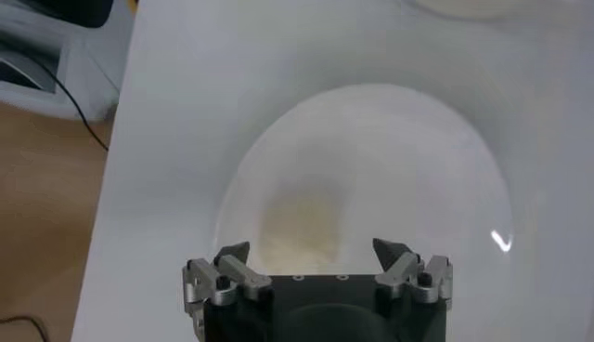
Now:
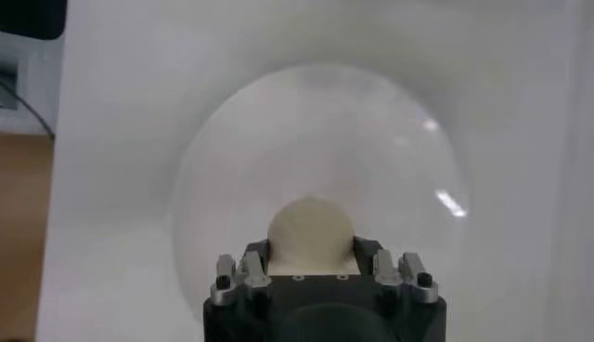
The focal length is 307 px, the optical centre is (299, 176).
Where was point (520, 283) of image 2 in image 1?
[560, 326]
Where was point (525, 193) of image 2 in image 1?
[574, 233]
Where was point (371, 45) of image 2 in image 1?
[432, 66]
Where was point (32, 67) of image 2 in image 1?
[74, 53]
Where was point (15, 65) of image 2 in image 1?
[58, 50]
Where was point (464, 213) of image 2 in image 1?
[510, 247]
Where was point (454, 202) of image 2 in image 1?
[501, 235]
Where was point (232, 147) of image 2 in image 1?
[286, 159]
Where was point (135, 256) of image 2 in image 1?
[177, 259]
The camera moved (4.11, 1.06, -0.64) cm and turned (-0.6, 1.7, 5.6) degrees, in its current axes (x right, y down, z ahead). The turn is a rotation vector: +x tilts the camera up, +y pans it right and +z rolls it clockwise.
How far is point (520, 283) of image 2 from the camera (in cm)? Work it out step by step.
Match in image 1: (560, 326)
Lens distortion: small
With the camera's turn undone = (560, 326) rotated by (0.6, -1.7, -5.6) degrees = (556, 293)
Parallax in x = 556 - 520 = 36 px
Pixels from centre = 556 - 299 = 257 px
Depth = (focal length * move right - pixels from centre * move ahead) / parallax = (307 * 4.11 - 257 * (-0.64)) / 36 = (1261.77 - (-164.48)) / 36 = 1426.25 / 36 = 39.6 cm
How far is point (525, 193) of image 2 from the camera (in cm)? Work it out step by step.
Match in image 1: (574, 233)
Lens distortion: small
With the camera's turn undone = (574, 233) rotated by (0.6, -1.7, -5.6) degrees = (562, 202)
Parallax in x = 562 - 525 = 37 px
Pixels from centre = 562 - 299 = 263 px
Depth = (focal length * move right - pixels from centre * move ahead) / parallax = (307 * 4.11 - 263 * (-0.64)) / 37 = (1261.77 - (-168.32)) / 37 = 1430.09 / 37 = 38.7 cm
